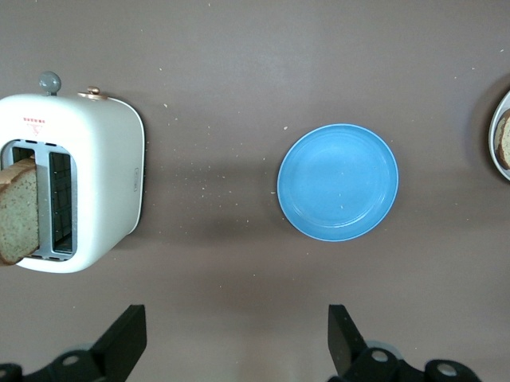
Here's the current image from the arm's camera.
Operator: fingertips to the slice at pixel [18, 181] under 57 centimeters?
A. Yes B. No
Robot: A.
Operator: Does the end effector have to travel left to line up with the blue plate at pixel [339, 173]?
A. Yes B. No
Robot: B.
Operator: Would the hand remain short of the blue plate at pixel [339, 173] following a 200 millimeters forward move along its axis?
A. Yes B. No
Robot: A.
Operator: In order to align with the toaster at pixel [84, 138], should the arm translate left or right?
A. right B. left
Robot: B.
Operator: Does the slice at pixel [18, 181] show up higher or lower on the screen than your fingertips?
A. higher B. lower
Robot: A.
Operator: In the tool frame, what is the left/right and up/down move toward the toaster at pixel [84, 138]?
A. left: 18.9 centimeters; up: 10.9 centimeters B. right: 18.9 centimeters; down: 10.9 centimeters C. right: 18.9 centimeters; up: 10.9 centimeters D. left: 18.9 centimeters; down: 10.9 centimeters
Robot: A.
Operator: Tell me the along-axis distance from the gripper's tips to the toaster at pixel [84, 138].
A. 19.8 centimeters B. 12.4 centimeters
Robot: A.
